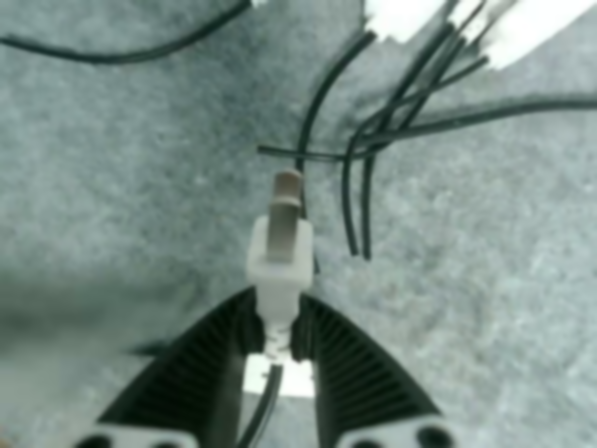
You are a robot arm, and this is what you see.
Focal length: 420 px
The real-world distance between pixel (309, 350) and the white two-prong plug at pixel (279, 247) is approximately 36 mm.
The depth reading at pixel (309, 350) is 111 mm.
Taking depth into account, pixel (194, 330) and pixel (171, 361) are 11 mm apart.
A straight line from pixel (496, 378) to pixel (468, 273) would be 52 mm long.
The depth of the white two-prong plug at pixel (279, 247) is 90 mm.
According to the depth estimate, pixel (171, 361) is 92 mm from the camera.
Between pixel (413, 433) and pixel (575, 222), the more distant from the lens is pixel (575, 222).
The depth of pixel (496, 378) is 202 mm.
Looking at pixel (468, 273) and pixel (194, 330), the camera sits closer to pixel (194, 330).
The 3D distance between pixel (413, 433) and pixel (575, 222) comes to 178 mm.
